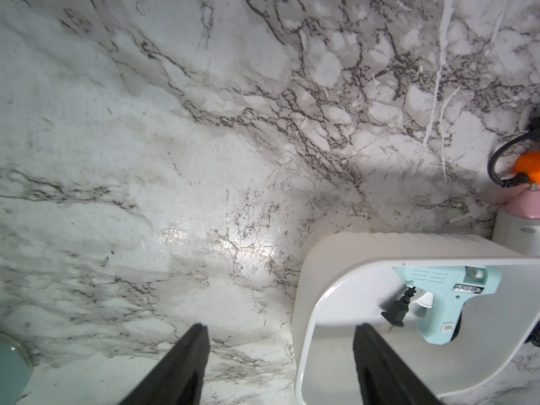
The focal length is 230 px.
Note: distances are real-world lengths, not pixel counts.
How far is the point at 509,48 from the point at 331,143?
6.27 inches

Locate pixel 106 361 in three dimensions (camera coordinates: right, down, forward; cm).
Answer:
(-15.9, 14.5, 22.4)

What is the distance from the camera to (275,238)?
0.204m

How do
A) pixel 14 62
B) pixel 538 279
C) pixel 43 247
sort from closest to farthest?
1. pixel 14 62
2. pixel 43 247
3. pixel 538 279

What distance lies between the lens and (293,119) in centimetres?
17.1

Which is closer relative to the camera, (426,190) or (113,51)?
(113,51)

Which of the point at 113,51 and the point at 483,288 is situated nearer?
the point at 113,51

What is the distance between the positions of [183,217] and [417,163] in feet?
0.683

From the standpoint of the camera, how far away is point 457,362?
0.260 m

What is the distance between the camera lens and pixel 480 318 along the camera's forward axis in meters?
0.258

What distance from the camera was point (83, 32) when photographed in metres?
0.137

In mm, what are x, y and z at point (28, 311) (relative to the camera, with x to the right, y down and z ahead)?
(-199, 84, 193)

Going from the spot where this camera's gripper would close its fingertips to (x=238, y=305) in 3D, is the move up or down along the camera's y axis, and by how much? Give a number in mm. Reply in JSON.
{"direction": "down", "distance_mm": 44}

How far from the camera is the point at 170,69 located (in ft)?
0.489

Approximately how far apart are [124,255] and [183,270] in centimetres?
4.7

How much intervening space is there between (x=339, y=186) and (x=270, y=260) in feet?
0.293

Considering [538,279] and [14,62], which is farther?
[538,279]

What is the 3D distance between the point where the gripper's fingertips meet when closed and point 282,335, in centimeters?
17.8

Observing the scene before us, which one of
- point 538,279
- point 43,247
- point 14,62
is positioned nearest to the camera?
point 14,62

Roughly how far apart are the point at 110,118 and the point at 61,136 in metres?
0.033

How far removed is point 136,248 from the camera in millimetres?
188

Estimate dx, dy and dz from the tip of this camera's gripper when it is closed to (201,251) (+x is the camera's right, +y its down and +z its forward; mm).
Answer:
(-63, -12, 104)

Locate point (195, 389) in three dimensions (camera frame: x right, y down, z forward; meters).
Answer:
(-0.027, 0.064, 0.082)

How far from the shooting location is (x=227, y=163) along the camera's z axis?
0.175 m

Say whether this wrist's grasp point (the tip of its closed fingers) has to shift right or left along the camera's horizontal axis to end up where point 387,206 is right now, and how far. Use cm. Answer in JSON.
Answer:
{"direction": "right", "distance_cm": 10.8}

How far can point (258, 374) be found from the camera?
10.42 inches

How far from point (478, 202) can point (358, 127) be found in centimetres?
16.3
